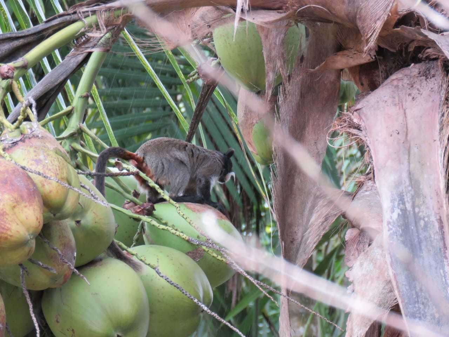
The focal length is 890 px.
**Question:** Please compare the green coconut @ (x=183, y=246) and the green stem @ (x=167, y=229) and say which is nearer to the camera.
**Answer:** It looks like the green stem is nearer.

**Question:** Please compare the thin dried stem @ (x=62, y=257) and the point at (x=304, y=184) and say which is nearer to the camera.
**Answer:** It looks like the thin dried stem @ (x=62, y=257) is nearer.

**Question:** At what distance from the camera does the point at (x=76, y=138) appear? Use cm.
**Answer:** Estimated at 195.3 cm.

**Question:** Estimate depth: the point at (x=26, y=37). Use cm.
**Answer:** It's about 168.8 cm away.

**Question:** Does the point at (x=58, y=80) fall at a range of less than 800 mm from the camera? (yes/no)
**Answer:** No.

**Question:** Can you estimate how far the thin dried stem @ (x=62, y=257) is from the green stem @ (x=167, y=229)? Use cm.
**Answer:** Close to 21.3 cm.

